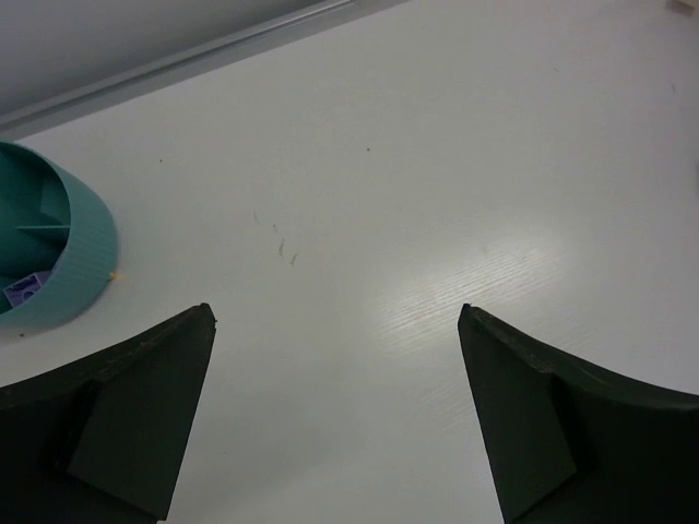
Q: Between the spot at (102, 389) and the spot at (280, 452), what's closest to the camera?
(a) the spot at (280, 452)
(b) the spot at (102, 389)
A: (b) the spot at (102, 389)
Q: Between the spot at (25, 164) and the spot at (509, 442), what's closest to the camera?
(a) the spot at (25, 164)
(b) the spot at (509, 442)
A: (b) the spot at (509, 442)
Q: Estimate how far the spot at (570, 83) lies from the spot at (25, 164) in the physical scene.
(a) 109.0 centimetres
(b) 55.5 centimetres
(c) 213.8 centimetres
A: (b) 55.5 centimetres
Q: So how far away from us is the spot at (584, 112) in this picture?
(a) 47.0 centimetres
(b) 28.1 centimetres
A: (a) 47.0 centimetres
